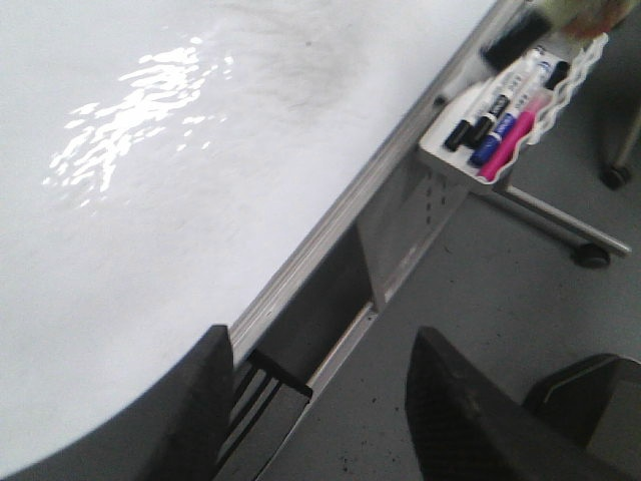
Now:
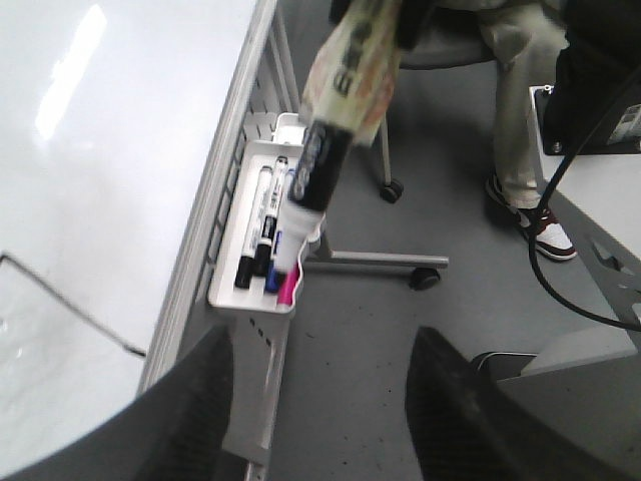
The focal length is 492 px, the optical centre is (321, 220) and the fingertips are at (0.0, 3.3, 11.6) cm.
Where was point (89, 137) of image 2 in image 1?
out of view
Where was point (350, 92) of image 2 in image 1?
out of view
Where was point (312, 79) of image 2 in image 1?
out of view
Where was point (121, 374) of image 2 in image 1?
[366, 137]
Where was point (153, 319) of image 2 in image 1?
[404, 110]
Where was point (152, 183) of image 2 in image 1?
out of view
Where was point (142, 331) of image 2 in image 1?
[392, 115]
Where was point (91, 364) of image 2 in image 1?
[352, 116]
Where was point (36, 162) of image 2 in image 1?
out of view
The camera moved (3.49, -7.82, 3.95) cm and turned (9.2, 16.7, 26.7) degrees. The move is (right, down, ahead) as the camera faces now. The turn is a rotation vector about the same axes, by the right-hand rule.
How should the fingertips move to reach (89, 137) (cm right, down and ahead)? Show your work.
Same point in image 1: out of view, so can't triangulate
Depth by eye ≈ 31.2 cm
Right of the camera ≈ -14.5 cm
Down from the camera ≈ -5.2 cm
Offset = (right, down, depth) − fingertips = (-14.5, -5.2, 31.2) − (0.0, 3.3, 11.6) = (-14.5, -8.5, 19.6) cm
Between the fingers? no
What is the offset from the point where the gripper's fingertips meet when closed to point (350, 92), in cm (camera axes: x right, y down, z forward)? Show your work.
Same point in image 1: out of view, so can't triangulate
Depth by eye ≈ 15.3 cm
Right of the camera = (x − centre x) × depth ÷ focal length = (350 − 321) × 15.3 ÷ 492 = 0.9 cm
Down from the camera = (y − centre y) × depth ÷ focal length = (92 − 220) × 15.3 ÷ 492 = -4.0 cm
Offset = (right, down, depth) − fingertips = (0.9, -4.0, 15.3) − (0.0, 3.3, 11.6) = (0.9, -7.3, 3.7) cm
Between the fingers? no
